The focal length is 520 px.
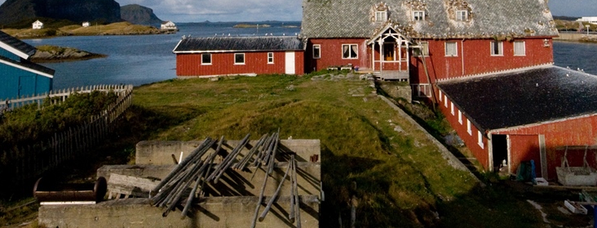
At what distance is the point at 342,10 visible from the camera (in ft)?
138

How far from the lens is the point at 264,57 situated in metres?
40.0

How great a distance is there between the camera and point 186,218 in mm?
9363

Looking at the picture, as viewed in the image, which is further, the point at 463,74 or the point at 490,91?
the point at 463,74

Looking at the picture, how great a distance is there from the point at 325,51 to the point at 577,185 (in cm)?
2402

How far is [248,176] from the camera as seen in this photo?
1209cm

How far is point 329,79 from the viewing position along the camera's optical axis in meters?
35.0

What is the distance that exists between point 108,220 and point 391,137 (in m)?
15.1

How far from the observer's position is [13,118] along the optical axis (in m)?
20.0

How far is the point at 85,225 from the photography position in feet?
30.1

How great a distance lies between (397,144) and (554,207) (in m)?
6.55

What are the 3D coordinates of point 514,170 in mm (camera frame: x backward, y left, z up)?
(-20872, -8909, -2320)

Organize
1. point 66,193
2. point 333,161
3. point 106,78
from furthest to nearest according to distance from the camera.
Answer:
1. point 106,78
2. point 333,161
3. point 66,193

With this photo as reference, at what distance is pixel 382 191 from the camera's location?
597 inches

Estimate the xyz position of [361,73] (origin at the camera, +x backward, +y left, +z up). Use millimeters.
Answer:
(-36751, -4567, 2876)

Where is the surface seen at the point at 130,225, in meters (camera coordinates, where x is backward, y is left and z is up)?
(-9.26, 2.90, -1.94)

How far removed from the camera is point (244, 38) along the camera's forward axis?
42.2 meters

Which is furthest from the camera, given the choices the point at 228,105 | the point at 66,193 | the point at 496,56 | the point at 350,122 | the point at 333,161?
the point at 496,56

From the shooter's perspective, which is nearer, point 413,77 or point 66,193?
point 66,193

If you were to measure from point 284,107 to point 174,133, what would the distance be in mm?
5410

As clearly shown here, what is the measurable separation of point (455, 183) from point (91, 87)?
17177 millimetres

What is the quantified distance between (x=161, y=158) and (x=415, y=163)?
33.4 ft

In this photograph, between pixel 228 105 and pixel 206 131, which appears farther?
pixel 228 105
